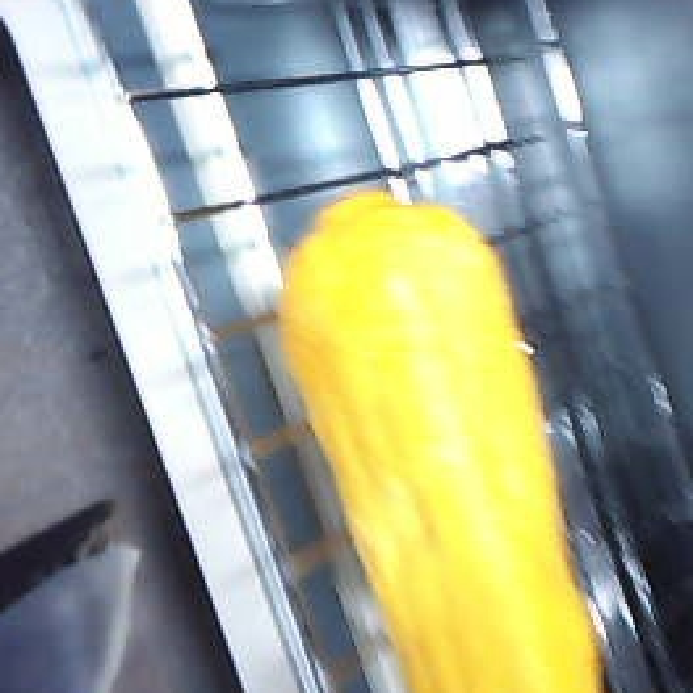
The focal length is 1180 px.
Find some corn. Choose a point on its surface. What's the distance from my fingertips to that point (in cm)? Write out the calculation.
Where the fingertips would meet: at (502, 534), depth ≈ 13.4 cm
Corn: at (405, 342), depth ≈ 21.3 cm
Ahead = object depth - fingertip depth = 21.3 - 13.4 = 7.9 cm
Right of the fingertips ≈ -1.8 cm
Down from the fingertips ≈ -1.9 cm
Total distance = √(ahead² + right² + down²) = √(7.9² + (-1.8)² + (-1.9)²) = 8.3 cm
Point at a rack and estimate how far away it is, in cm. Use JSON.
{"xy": [434, 87], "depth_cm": 37.9}
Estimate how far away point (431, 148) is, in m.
0.373
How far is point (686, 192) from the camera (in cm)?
42.5
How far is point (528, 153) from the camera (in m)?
0.411
